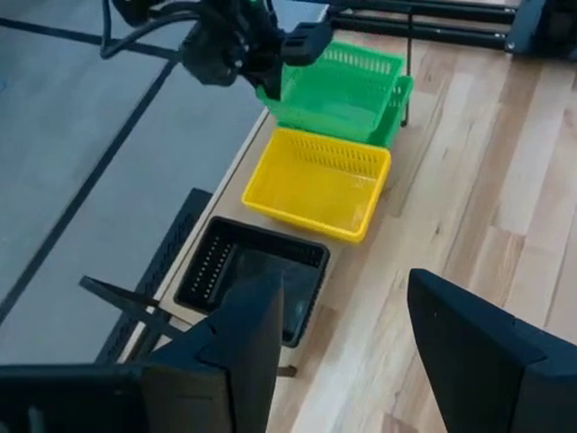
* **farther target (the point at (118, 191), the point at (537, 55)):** point at (118, 191)
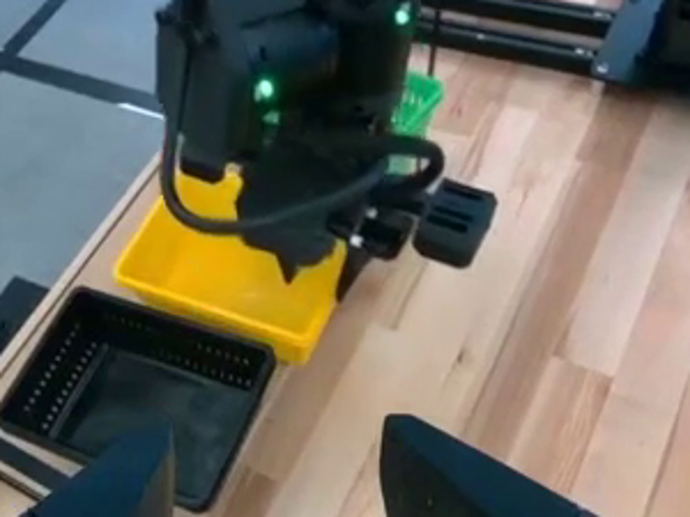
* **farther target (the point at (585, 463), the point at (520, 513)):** point at (585, 463)
